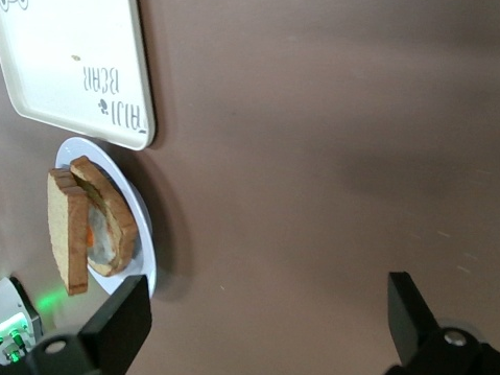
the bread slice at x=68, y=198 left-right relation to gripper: left
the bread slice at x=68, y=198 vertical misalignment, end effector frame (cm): down: 4
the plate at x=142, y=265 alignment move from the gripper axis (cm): left: 17 / down: 14
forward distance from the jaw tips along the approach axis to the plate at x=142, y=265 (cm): 30
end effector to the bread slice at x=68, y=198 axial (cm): 25
